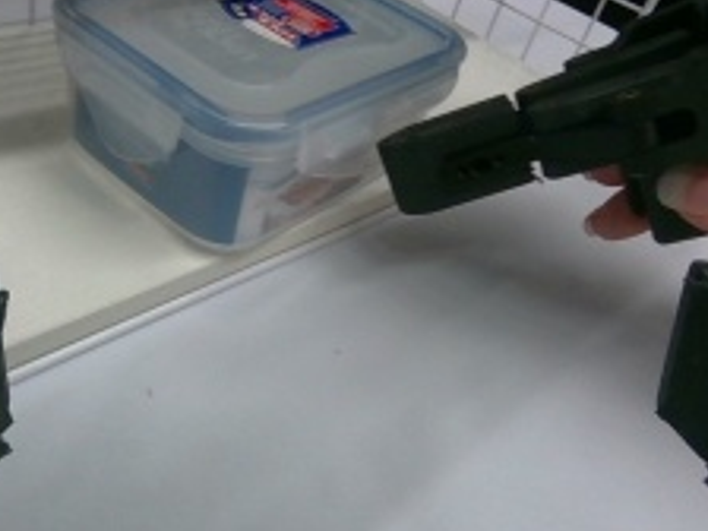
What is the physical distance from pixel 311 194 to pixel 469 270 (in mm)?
75

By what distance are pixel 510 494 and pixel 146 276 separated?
0.118 m

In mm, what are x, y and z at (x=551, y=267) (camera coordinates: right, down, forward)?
(76, 1, 279)

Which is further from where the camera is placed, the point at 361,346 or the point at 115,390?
the point at 361,346

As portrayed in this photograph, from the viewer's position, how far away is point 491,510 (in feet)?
0.616

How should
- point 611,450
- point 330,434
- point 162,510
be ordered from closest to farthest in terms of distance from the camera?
point 162,510, point 330,434, point 611,450

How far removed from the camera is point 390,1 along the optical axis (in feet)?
0.848

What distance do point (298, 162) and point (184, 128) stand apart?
0.033 meters

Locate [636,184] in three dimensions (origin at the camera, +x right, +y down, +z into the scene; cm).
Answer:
(7.9, -2.3, 20.6)

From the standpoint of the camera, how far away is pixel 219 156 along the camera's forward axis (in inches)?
7.06

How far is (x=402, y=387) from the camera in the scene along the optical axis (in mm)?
210

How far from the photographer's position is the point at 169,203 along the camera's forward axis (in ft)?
0.662

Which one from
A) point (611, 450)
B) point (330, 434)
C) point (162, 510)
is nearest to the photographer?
point (162, 510)

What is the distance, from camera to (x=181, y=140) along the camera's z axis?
0.601 feet

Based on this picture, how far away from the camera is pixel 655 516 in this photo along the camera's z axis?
0.203 metres

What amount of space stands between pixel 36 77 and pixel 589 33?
0.352 m

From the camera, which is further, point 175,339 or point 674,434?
point 674,434

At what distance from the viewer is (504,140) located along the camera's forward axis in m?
0.198

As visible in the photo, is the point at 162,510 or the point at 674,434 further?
the point at 674,434

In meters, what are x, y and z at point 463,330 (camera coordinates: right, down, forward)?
(0.035, 0.022, 0.237)

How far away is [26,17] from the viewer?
0.283m

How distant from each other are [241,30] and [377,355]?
0.361 ft

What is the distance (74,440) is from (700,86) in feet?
0.565
